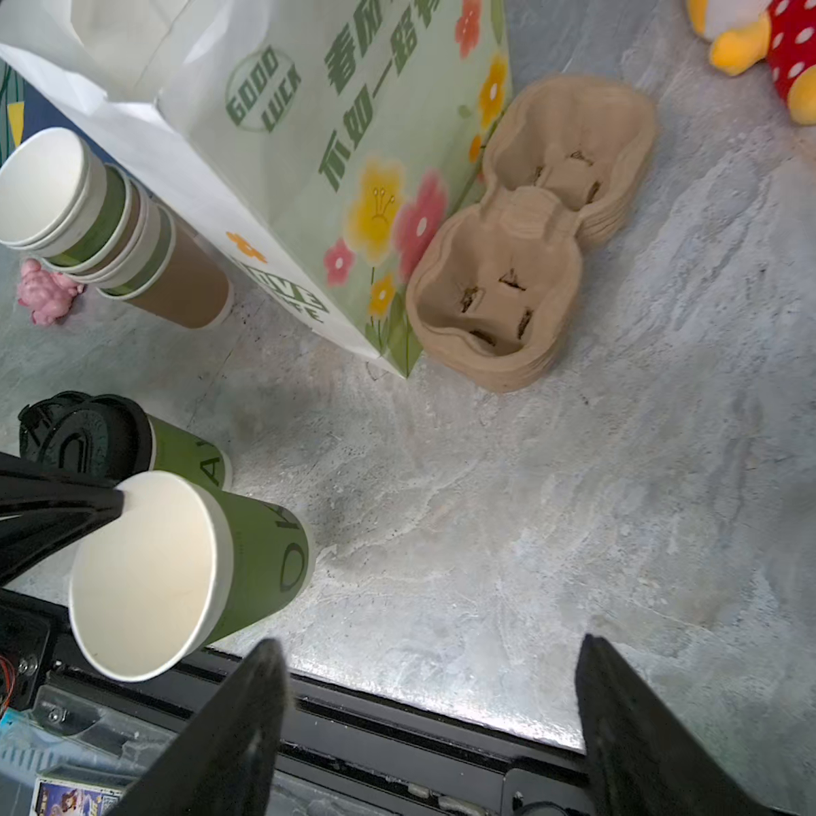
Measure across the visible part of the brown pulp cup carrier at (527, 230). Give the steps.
Actual size ≈ 21.8 cm
Edge pixels: (455, 369), (607, 79)
Apparent size = √((607 − 455)² + (369 − 79)²) = 327 px
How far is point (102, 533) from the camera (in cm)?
23.0
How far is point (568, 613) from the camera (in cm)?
30.7
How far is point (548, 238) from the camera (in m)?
0.304
